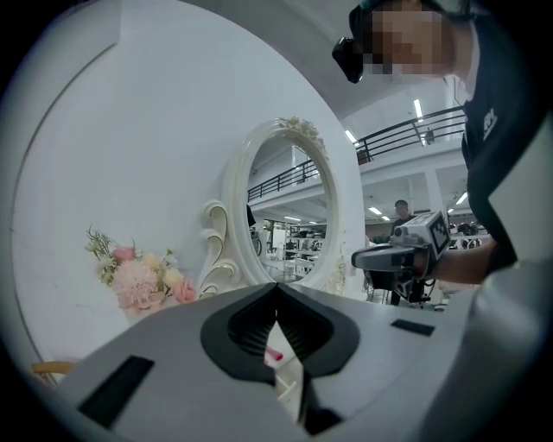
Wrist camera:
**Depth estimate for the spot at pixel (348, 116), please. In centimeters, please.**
319.5 cm.

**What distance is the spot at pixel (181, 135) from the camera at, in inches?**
9.8 in.

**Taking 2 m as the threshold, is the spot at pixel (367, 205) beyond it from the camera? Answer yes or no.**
Yes.

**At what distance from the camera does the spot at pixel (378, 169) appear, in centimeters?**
242.3 cm.

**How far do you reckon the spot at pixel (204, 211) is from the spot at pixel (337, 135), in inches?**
41.5 in.

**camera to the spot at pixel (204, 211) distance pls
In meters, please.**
0.260 m.

